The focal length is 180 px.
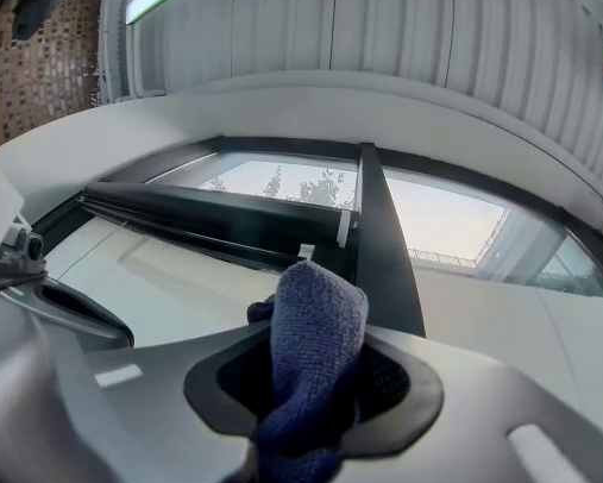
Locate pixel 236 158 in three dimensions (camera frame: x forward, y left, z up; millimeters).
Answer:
(1053, 421, 520)

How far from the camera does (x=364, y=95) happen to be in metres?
0.722

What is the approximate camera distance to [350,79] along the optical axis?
2.530ft

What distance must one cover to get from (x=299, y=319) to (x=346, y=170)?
95.3 cm

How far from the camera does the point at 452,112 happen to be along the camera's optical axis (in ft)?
2.027

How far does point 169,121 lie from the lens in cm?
69.6

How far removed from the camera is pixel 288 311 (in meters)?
0.071

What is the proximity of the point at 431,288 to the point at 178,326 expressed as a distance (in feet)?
1.241

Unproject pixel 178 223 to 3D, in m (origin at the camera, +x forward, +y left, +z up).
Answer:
(0.262, 0.198, 0.028)

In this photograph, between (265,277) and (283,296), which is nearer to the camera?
(283,296)

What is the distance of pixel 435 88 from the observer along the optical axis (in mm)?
647

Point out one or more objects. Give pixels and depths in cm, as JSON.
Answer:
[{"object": "dark blue cloth", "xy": [313, 336], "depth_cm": 6.5}]

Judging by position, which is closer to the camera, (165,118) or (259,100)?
(165,118)

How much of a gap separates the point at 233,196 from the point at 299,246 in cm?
12.1

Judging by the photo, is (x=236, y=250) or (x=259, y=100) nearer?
(x=236, y=250)

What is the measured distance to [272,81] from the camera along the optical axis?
0.873 meters

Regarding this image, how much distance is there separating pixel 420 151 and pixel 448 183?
234mm

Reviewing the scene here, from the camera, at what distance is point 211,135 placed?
0.989 metres
